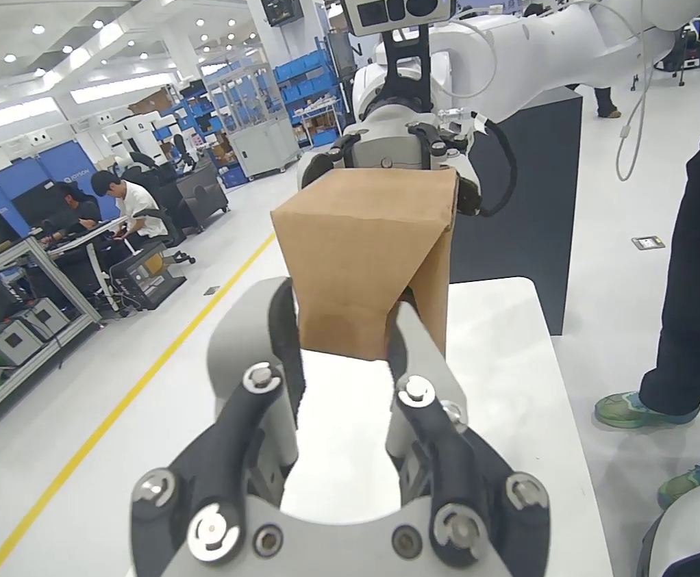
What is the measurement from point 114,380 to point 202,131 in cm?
556.1

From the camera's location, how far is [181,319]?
2474 mm

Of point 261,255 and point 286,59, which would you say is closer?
point 261,255

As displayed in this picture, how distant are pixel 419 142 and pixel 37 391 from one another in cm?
325.8

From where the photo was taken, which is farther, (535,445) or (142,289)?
(142,289)

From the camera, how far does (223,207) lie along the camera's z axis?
473.1cm

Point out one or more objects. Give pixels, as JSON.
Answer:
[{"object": "carton", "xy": [357, 249]}]

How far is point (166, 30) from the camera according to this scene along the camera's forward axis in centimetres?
607.1

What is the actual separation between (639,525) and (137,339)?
293.4 cm

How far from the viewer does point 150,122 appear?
4.176 m

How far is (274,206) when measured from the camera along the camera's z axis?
425.2cm

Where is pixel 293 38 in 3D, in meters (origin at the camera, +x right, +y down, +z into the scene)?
(-1.049, -4.639, 6.195)

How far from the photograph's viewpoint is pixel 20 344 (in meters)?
2.223

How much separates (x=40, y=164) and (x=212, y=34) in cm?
407.5

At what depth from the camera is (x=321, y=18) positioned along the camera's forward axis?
6023mm

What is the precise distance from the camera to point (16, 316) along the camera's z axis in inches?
91.60

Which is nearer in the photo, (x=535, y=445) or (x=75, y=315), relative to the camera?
(x=535, y=445)

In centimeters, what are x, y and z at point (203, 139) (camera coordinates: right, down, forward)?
(-272.9, -277.6, 615.1)
